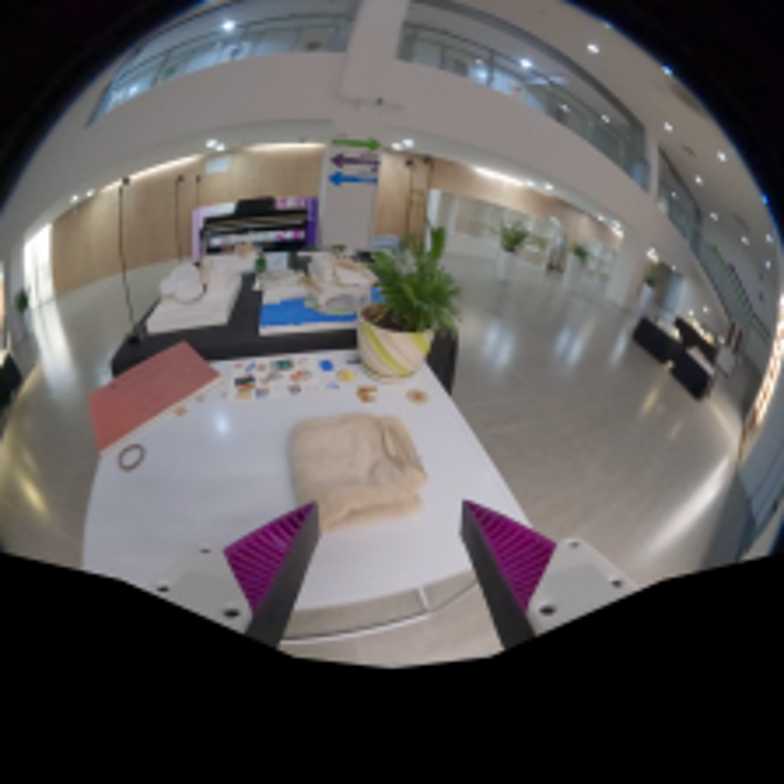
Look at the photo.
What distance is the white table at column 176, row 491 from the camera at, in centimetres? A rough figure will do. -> 41 centimetres
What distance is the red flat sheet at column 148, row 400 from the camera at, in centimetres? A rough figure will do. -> 54 centimetres
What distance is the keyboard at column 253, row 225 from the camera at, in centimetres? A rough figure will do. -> 302 centimetres
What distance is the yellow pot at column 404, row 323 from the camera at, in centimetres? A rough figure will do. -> 70 centimetres
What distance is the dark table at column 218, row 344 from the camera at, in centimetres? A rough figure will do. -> 82 centimetres
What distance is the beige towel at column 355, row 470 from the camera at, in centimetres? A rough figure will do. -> 47 centimetres
